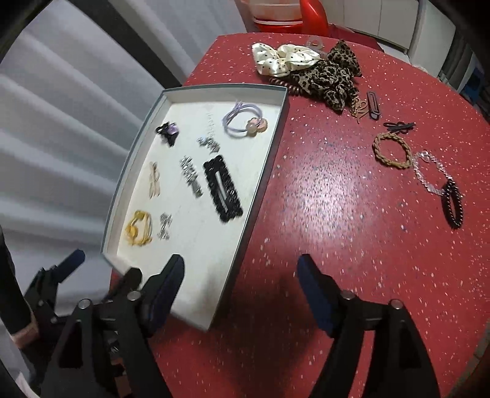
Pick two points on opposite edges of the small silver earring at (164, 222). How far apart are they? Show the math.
Physical size: about 3.4 cm
Edge pixels: (163, 239), (166, 213)
Apparent size = sqrt((166 - 163)^2 + (239 - 213)^2) = 26 px
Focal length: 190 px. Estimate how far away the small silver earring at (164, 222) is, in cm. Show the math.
Depth = focal length * physical size / apparent size = 190 * 3.4 / 26 = 24.8 cm
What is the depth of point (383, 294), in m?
0.147
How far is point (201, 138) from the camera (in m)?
0.245
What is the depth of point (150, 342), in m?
0.218
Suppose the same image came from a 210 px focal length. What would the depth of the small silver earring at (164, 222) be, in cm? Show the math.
Depth = focal length * physical size / apparent size = 210 * 3.4 / 26 = 27.5 cm
